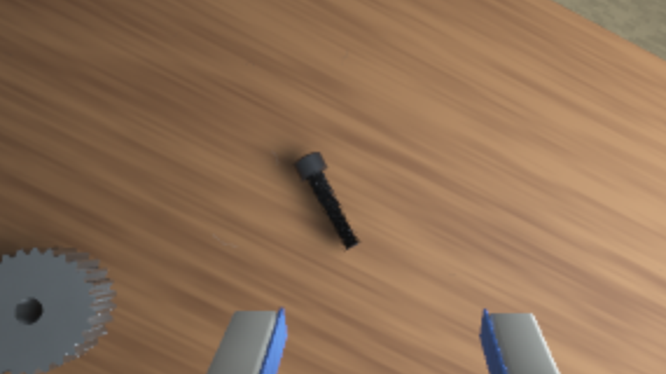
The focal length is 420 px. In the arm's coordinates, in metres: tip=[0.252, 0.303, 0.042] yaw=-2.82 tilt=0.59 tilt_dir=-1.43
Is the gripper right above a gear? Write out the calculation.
Gear: at (15, 314)
Going straight down, the gripper lands at: (356, 278)
Offset right in the picture: about -0.147 m
Offset up in the picture: about -0.012 m
Picture right, in the arm's axes = (cos(yaw), sin(yaw)) = (cos(-2.82), sin(-2.82)) = (-0.949, -0.316)
Picture up, in the arm's axes = (-sin(yaw), cos(yaw)) = (0.316, -0.949)
Move = offset right * picture right + offset up * picture up = -0.147 * (-0.949, -0.316) + (-0.012) * (0.316, -0.949) = (0.136, 0.058) m
New position = tip + move = (0.252, 0.303) + (0.136, 0.058) = (0.388, 0.361) m
Length of the move = sqrt(0.136^2 + 0.058^2) = 0.148 m
Lined up (within 0.02 m)? 0.148 >= 0.02, so no
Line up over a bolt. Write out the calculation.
Bolt: at (325, 195)
Going straight down, the gripper lands at: (356, 278)
Offset right in the picture: about -0.017 m
Offset up in the picture: about 0.041 m
Picture right, in the arm's axes = (cos(yaw), sin(yaw)) = (cos(-2.82), sin(-2.82)) = (-0.949, -0.316)
Picture up, in the arm's axes = (-sin(yaw), cos(yaw)) = (0.316, -0.949)
Move = offset right * picture right + offset up * picture up = -0.017 * (-0.949, -0.316) + 0.041 * (0.316, -0.949) = (0.029, -0.034) m
New position = tip + move = (0.252, 0.303) + (0.029, -0.034) = (0.281, 0.269) m
Length of the move = sqrt(0.029^2 + (-0.034)^2) = 0.045 m
Already lined up (within 0.02 m)? 0.045 >= 0.02, so no
